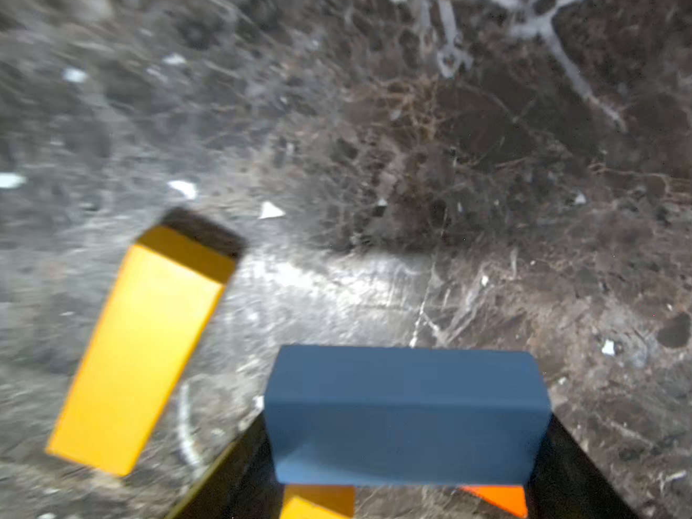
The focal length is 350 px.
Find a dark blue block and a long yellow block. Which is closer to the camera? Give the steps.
Dark blue block: at (398, 425), depth ≈ 7.5 cm
Long yellow block: at (173, 276), depth ≈ 11.1 cm
Compare the depths: 7.5 < 11.1
Answer: dark blue block
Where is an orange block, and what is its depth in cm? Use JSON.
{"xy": [503, 499], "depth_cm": 15.5}
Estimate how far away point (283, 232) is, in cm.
12.1
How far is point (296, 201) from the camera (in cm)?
11.8
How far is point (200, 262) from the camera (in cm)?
11.5
